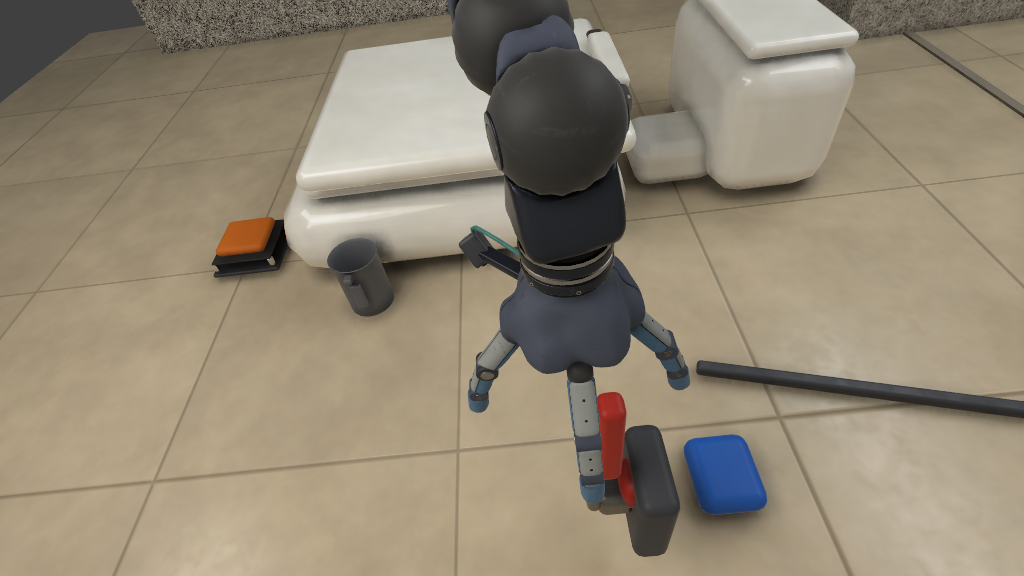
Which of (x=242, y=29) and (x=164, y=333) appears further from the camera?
(x=242, y=29)

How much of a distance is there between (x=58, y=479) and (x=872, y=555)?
147.6 cm

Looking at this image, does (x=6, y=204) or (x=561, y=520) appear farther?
(x=6, y=204)

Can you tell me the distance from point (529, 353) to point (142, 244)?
1647 mm

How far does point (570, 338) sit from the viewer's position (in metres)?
0.334

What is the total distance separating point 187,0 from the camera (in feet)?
8.094

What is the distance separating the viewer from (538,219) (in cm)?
27.8

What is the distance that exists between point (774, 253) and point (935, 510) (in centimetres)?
60.2

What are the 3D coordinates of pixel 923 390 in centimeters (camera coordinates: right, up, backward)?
(74.0, -18.4, -93.9)

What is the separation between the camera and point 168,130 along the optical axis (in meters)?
2.046

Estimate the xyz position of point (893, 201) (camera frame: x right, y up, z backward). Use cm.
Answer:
(96.2, 21.8, -131.8)

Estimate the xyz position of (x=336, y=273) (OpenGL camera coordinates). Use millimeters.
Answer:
(-389, 32, -1158)

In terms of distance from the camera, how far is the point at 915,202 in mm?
1306

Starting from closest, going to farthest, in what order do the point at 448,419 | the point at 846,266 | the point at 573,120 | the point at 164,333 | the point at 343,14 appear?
the point at 573,120
the point at 448,419
the point at 846,266
the point at 164,333
the point at 343,14

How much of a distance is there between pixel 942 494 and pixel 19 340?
2.018m

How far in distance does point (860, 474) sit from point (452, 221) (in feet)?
3.033

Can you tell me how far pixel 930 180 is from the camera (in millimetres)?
1356

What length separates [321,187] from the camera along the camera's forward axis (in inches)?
44.34

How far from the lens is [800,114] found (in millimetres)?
1203

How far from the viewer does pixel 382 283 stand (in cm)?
121.6

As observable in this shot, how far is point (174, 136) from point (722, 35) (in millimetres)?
1952

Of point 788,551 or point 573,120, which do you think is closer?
point 573,120

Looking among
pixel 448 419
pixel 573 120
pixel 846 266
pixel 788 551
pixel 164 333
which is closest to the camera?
pixel 573 120
